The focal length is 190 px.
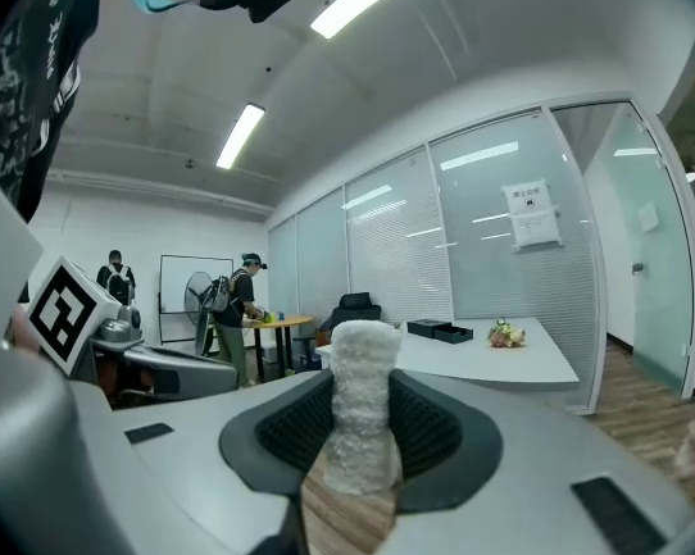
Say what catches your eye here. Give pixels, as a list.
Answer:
- box (440, 330)

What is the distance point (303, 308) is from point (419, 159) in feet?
8.207

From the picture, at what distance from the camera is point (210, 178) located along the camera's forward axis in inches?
127.35

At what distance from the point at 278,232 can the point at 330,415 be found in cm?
392.4

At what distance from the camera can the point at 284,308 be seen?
11.177 feet

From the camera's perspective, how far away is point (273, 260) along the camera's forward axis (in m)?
3.773

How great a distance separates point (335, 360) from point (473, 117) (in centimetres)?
220.5

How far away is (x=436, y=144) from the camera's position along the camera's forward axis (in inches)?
59.75

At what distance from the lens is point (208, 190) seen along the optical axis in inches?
126.81

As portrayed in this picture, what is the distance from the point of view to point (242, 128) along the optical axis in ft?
5.927

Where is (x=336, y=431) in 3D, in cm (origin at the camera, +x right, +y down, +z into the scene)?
(-0.7, 8.7, 9.3)

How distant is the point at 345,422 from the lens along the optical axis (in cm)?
9.1

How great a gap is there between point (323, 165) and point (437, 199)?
1.944m

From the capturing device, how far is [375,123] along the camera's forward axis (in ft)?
6.695

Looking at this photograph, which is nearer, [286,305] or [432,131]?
[432,131]

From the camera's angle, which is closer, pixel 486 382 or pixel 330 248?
pixel 486 382

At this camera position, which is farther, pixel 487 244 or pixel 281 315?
pixel 281 315

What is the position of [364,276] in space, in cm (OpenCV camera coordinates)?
(18.8, -1.3, 210.3)
